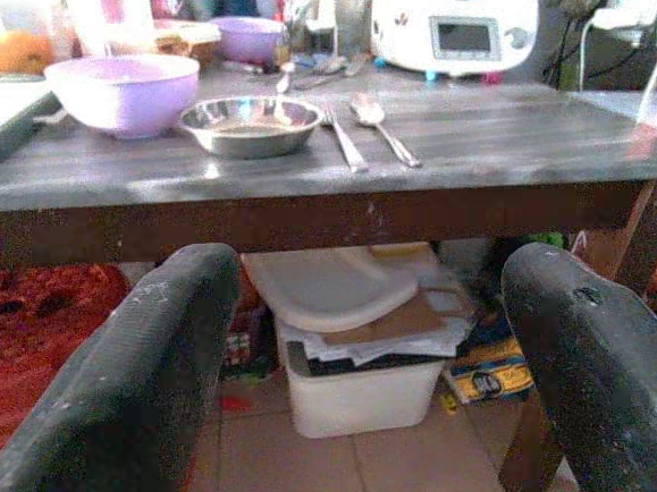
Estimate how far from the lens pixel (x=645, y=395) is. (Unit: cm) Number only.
5.6
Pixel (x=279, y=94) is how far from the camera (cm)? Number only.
63.8
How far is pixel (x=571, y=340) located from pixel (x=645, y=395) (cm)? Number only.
1.6
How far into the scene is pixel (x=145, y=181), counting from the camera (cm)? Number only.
37.5
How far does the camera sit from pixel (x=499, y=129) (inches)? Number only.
20.4
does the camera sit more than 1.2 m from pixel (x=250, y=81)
no
